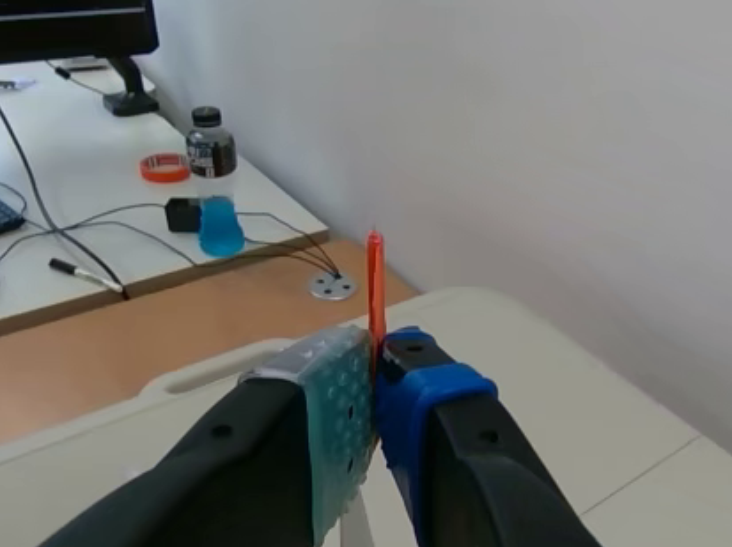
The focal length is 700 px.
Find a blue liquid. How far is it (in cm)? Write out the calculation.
Position in the image: (222, 236)
Edges: (221, 197), (221, 257)
Span in the image = 257 - 197 = 60 px
Real span ≈ 9.4 cm
Depth = focal length * real span / span in the image = 700 * 9.4 / 60 = 109.7 cm
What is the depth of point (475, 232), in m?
0.93
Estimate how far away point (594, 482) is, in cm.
51.5
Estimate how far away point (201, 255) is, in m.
1.09
